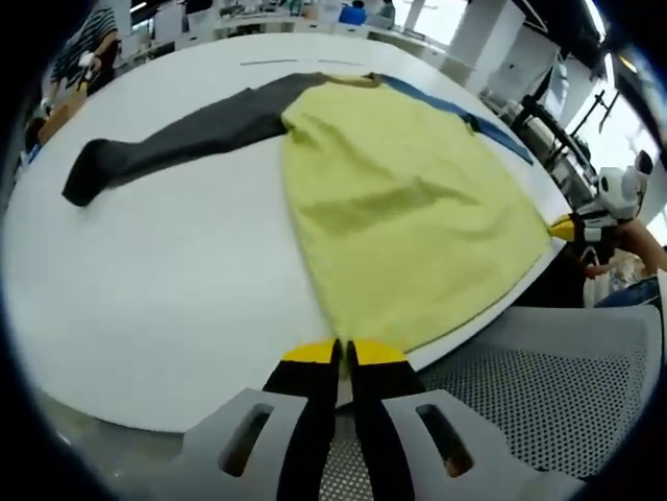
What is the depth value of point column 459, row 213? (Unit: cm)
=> approximately 19.7 cm
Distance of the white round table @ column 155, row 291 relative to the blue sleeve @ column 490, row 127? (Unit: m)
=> approximately 0.608 m
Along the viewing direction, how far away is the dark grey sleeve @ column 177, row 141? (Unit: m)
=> approximately 0.176 m
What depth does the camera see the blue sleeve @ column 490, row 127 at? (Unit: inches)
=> approximately 14.4 in
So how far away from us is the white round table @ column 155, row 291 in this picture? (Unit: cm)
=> approximately 11.1 cm
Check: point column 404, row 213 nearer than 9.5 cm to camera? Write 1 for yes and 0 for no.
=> 0
